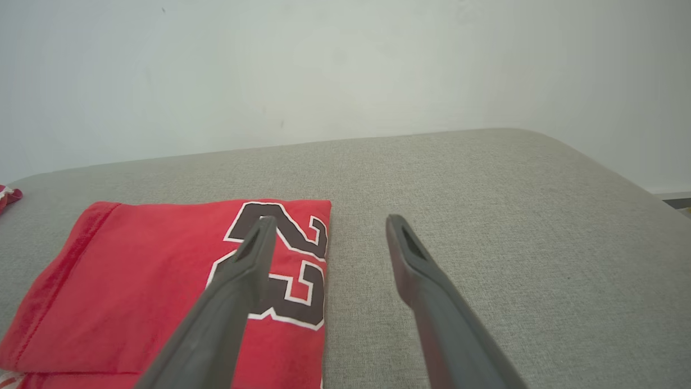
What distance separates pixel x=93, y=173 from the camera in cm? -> 43.4
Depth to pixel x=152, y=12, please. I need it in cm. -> 53.5
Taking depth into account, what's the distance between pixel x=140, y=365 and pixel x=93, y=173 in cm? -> 42.2
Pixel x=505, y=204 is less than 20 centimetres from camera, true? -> no
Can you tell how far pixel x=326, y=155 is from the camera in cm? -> 40.8
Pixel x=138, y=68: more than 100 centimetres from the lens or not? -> no
